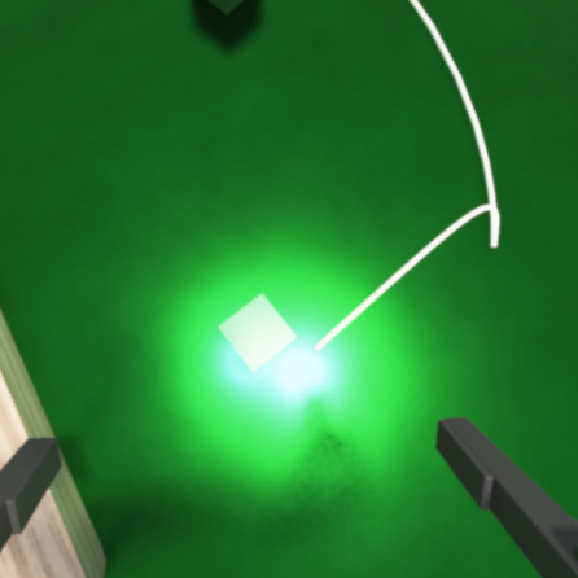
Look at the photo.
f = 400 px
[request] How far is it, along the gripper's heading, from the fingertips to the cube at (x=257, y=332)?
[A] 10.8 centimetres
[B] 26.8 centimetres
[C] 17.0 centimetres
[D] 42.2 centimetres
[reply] A
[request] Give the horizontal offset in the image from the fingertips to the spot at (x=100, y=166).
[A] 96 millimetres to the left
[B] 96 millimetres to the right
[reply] A
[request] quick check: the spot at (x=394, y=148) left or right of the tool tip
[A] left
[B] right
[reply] B
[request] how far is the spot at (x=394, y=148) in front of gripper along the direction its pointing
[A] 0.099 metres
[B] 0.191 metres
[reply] B
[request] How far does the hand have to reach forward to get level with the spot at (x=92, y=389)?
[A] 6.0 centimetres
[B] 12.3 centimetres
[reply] B
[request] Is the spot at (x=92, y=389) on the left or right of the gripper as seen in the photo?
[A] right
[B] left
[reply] B
